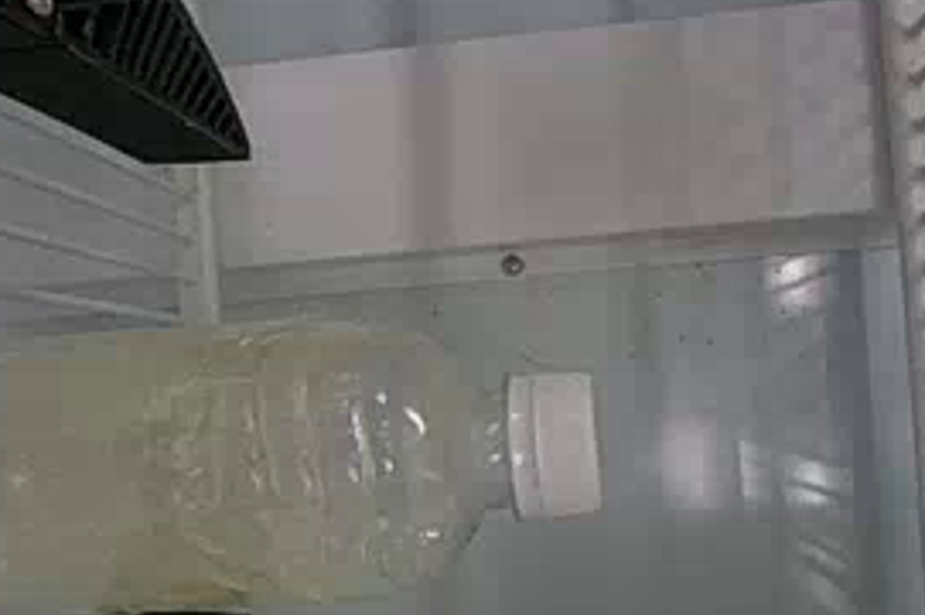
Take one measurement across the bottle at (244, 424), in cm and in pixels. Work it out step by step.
True span ≈ 5.5 cm
Endpoints: (239, 329), (254, 602)
Apparent span = sqrt((254 - 239)^2 + (602 - 329)^2) = 273 px
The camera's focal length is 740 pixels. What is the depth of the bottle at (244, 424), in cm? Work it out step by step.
Depth = focal length * true span / apparent span = 740 * 5.5 / 273 = 14.9 cm
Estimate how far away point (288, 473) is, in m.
0.140
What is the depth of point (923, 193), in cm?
26.9
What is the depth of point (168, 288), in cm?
29.9
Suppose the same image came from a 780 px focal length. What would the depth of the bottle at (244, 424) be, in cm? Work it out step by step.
Depth = focal length * true span / apparent span = 780 * 5.5 / 273 = 15.7 cm
